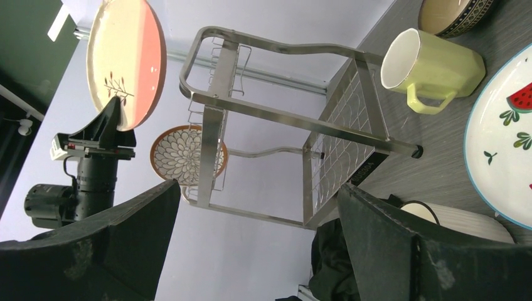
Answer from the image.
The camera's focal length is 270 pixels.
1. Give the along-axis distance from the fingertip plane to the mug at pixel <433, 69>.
22 cm along the approach axis.
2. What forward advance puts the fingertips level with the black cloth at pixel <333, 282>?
4 cm along the approach axis.
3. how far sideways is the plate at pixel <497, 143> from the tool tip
That's 28 cm right.
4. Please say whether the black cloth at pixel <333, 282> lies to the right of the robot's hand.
yes
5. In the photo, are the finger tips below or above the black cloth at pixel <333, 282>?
The finger tips appear above the black cloth at pixel <333, 282> in the photo.
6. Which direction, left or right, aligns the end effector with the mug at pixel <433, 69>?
Confirmed: right.
